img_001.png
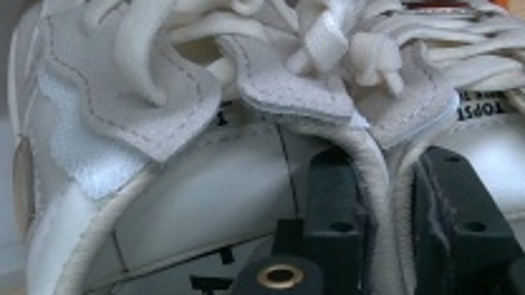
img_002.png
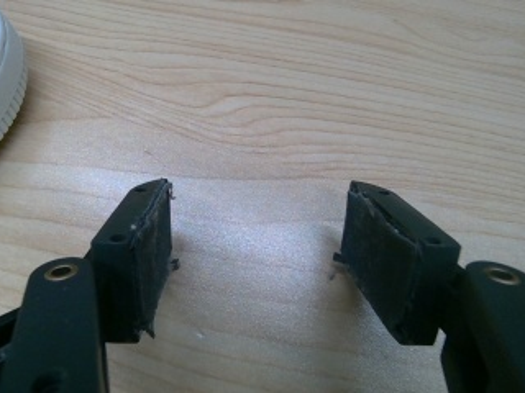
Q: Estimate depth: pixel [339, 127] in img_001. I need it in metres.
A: 0.096 m.
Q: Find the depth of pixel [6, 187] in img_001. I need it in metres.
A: 0.194 m.
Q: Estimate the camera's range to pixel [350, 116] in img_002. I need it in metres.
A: 0.138 m.
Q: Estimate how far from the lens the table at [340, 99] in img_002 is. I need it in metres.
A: 0.142 m.
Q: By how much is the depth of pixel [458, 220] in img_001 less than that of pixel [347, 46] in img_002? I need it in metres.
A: 0.082 m.
